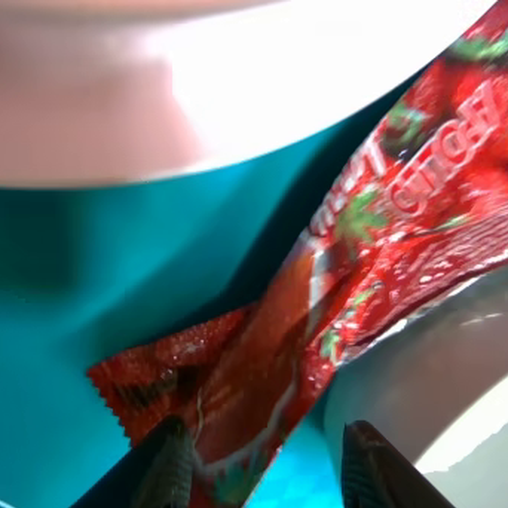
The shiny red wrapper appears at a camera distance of 10.0 cm.
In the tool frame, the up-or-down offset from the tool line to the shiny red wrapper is 4.1 cm up.
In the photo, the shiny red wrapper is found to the right of the gripper.
